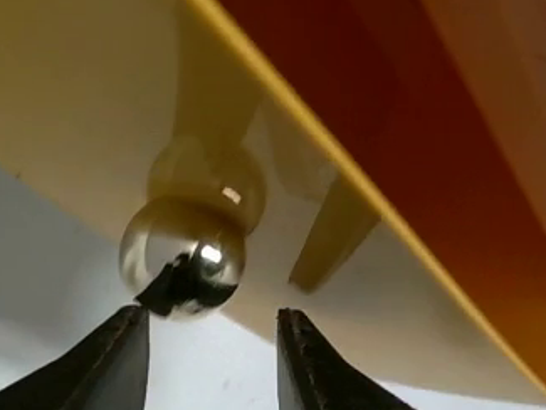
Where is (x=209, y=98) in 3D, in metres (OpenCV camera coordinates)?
(-0.009, -0.014, 0.088)

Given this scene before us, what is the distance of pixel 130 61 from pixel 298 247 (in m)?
0.051

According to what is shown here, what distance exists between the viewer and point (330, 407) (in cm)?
8.7

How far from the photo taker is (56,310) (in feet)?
0.822

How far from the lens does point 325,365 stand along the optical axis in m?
0.105

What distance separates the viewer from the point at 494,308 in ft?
0.576

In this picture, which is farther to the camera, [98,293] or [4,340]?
[98,293]

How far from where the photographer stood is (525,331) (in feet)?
0.579

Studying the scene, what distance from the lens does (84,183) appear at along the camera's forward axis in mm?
127

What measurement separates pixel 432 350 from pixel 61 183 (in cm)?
9.3

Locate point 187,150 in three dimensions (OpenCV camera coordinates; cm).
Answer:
(-1.3, -0.8, 10.3)

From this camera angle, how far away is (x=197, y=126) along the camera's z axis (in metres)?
0.096

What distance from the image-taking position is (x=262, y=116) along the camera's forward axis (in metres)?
0.088

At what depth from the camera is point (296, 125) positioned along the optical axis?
88mm

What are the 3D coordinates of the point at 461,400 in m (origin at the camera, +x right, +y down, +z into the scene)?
(0.153, 0.160, 0.537)

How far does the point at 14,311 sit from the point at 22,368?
22mm

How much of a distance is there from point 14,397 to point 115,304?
0.615ft

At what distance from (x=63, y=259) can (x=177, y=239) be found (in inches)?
6.21

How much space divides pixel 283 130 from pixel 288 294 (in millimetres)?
67
